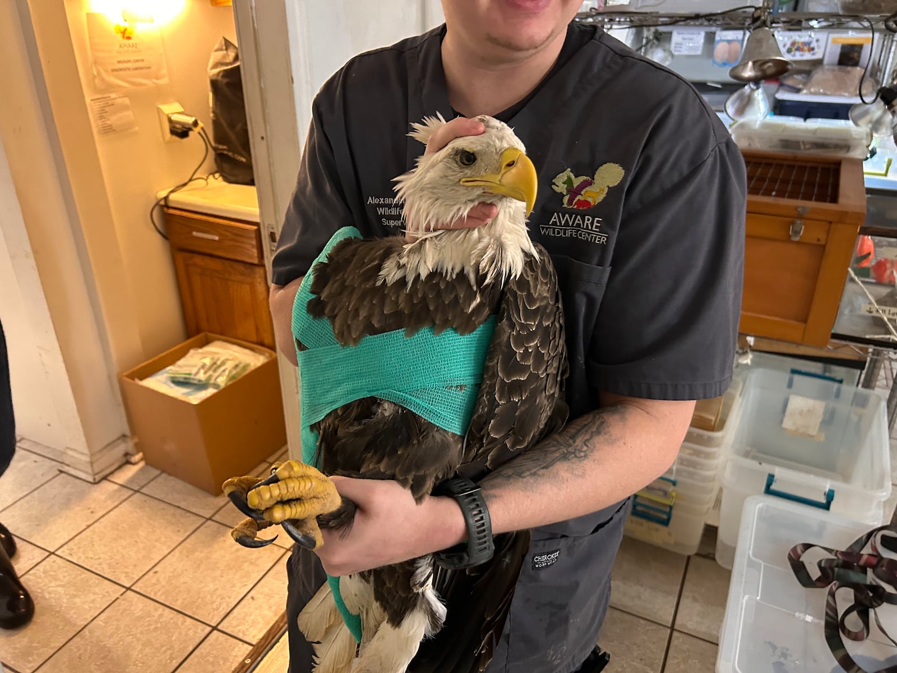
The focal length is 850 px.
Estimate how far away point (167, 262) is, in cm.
256.3
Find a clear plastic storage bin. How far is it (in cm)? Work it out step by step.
Location: (802, 455)
Endpoints: (723, 476), (886, 426)
Apparent size = √((886 - 723)² + (476 - 426)²) = 170 px
Real size ≈ 41.2 cm
Distance from the camera = focal length · real size / apparent size = 850 · 41.2 / 170 = 206.0 cm
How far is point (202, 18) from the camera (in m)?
2.484
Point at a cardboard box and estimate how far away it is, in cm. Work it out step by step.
Location: (207, 421)
Endpoints: (128, 419), (282, 421)
Apparent size = √((282 - 128)² + (421 - 419)²) = 154 px
Real size ≈ 42.4 cm
Distance from the camera = focal length · real size / apparent size = 850 · 42.4 / 154 = 234.0 cm
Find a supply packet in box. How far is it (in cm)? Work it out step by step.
Location: (204, 370)
Endpoints: (141, 383), (263, 354)
Apparent size = √((263 - 141)² + (383 - 354)²) = 125 px
Real size ≈ 35.3 cm
Distance from the camera = focal length · real size / apparent size = 850 · 35.3 / 125 = 240.0 cm
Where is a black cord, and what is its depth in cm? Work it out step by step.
Location: (185, 183)
Endpoints: (153, 228), (209, 140)
Apparent size = √((209 - 153)² + (228 - 140)²) = 104 px
Real size ≈ 31.5 cm
Distance from the camera = focal length · real size / apparent size = 850 · 31.5 / 104 = 257.5 cm
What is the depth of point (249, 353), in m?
2.505
